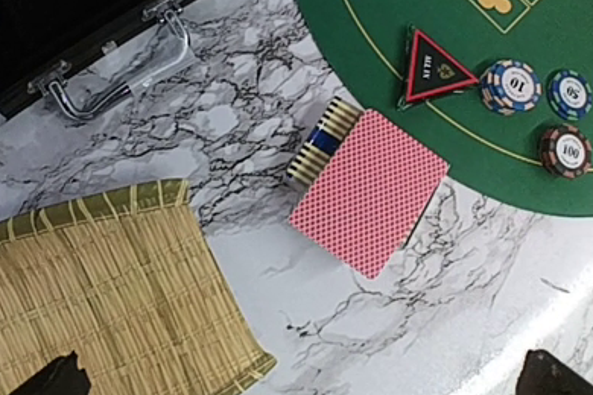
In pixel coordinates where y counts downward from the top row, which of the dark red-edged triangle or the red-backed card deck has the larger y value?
the red-backed card deck
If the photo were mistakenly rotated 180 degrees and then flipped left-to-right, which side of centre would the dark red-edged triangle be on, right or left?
right
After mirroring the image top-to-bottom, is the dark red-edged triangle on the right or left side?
right
